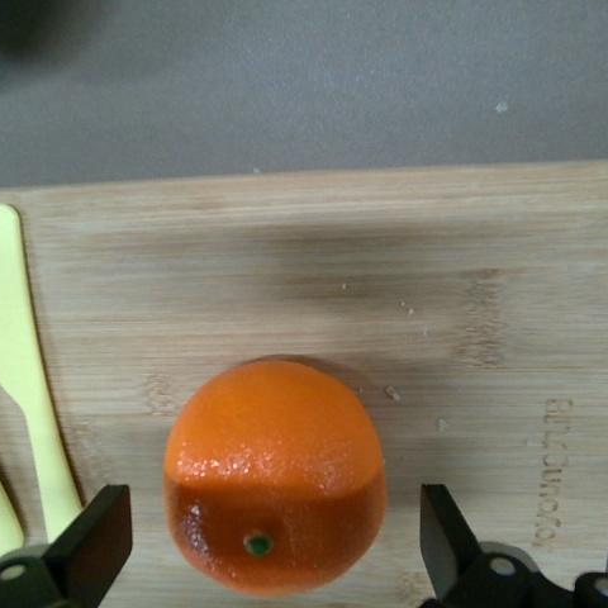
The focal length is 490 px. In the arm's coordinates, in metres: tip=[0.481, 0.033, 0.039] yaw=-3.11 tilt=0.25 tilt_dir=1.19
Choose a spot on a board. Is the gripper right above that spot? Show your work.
Board: at (471, 297)
Going straight down, the gripper lands at: (277, 495)
Gap right in the image: about 0.066 m
Gap up in the image: about 0.059 m
Image right, in the arm's axes = (cos(yaw), sin(yaw)) = (cos(-3.11), sin(-3.11)) = (-1.000, -0.032)
Image up, in the arm's axes = (-sin(yaw), cos(yaw)) = (0.032, -1.000)
Move = gap right * image right + gap up * image up = 0.066 * (-1.000, -0.032) + 0.059 * (0.032, -1.000) = (-0.064, -0.061) m
New position = tip + move = (0.481, 0.033) + (-0.064, -0.061) = (0.417, -0.028) m
Distance to move = sqrt((-0.064)^2 + (-0.061)^2) = 0.088 m
Lined up (within 0.02 m)? 0.088 >= 0.02, so no
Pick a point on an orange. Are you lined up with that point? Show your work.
Orange: at (274, 478)
Going straight down, the gripper lands at: (277, 495)
Gap right in the image: about 0.003 m
Gap up in the image: about 0.020 m
Image right, in the arm's axes = (cos(yaw), sin(yaw)) = (cos(-3.11), sin(-3.11)) = (-1.000, -0.032)
Image up, in the arm's axes = (-sin(yaw), cos(yaw)) = (0.032, -1.000)
Move = gap right * image right + gap up * image up = 0.003 * (-1.000, -0.032) + 0.020 * (0.032, -1.000) = (-0.002, -0.020) m
New position = tip + move = (0.481, 0.033) + (-0.002, -0.020) = (0.479, 0.013) m
Distance to move = sqrt((-0.002)^2 + (-0.020)^2) = 0.02010 m
Lined up (within 0.02 m)? 0.02010 >= 0.02, so no
